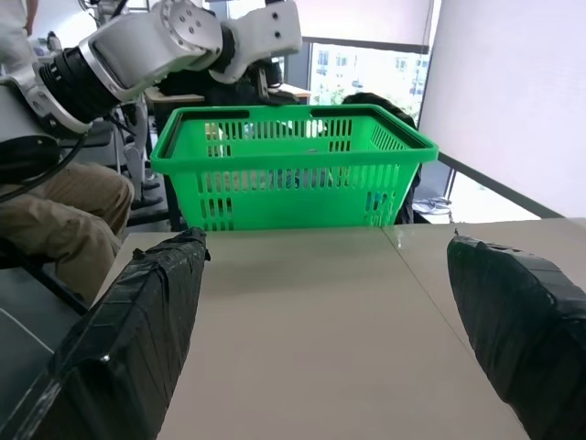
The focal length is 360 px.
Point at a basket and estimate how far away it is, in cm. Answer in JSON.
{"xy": [265, 178], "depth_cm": 46.8}
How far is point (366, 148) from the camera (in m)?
0.74
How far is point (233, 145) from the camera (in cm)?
71.2
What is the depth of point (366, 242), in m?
0.48
